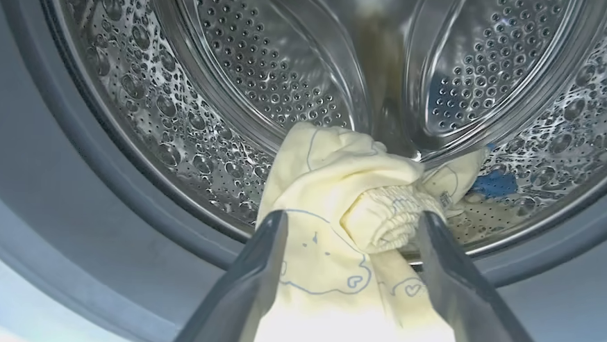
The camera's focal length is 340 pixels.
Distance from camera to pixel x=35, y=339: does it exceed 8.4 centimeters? Yes
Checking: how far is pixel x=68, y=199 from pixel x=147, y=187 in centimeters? 4.2 centimeters
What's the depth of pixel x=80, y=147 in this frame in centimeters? 16.6 centimeters
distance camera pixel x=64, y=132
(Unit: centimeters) 15.9 centimeters
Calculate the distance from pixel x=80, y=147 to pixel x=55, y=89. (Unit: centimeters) 2.6 centimeters
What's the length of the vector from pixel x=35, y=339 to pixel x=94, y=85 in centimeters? 13.9 centimeters
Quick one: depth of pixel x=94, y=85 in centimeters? 17.9 centimeters
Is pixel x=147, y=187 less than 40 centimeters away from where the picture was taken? Yes
